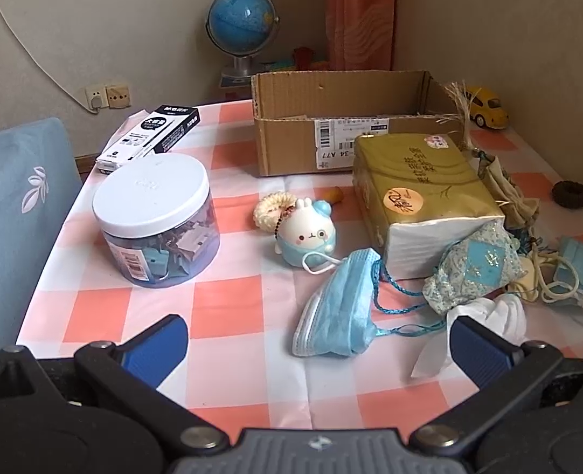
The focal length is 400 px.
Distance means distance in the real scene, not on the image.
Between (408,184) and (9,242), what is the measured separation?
0.741m

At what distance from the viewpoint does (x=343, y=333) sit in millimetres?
245

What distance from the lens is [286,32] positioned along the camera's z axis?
4.087 feet

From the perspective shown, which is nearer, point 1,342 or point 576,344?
point 576,344

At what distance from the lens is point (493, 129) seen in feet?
1.635

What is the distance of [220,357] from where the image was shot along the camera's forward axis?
26.7 centimetres

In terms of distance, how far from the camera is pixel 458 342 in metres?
0.124

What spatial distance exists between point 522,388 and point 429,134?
1.186 ft

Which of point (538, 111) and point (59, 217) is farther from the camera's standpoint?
point (59, 217)

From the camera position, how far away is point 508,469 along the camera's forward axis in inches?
1.87

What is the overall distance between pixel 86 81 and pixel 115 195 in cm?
124.8

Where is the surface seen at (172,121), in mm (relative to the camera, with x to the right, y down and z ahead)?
(-160, -153, 505)

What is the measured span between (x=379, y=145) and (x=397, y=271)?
118 millimetres

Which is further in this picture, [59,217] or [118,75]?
[118,75]

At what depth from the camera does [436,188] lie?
29.5cm

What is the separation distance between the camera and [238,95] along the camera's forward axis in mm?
1142

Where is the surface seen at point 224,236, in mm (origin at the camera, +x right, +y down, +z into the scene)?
(-60, 0, 361)

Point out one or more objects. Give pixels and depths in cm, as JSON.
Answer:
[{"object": "patterned blue sachet", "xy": [473, 267], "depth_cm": 26.3}, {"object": "white lid", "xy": [157, 216], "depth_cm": 27.8}, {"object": "bunny plush", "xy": [304, 233], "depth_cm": 29.9}, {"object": "globe", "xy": [241, 23], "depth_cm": 102.8}, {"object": "blue face mask", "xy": [340, 309], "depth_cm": 25.5}, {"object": "open cardboard box", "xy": [346, 125], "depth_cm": 38.3}]
